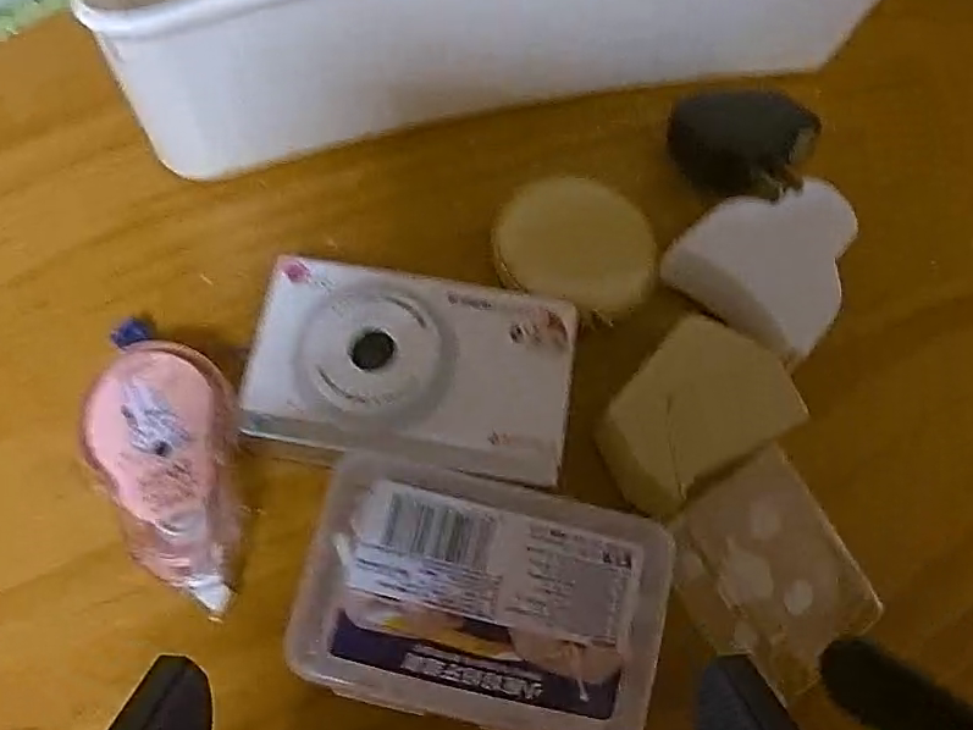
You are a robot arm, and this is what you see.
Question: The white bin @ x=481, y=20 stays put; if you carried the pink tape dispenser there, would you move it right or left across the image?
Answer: Right.

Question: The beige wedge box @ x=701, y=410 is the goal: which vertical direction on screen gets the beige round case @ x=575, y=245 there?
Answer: Down.

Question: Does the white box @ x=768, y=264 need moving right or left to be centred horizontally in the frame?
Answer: Left.

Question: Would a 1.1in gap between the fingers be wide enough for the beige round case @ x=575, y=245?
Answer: No.

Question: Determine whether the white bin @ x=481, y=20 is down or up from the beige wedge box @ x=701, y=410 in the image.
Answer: Up.

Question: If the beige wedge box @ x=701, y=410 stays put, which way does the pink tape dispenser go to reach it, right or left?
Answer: Right.

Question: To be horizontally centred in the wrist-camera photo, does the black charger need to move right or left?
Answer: Left.

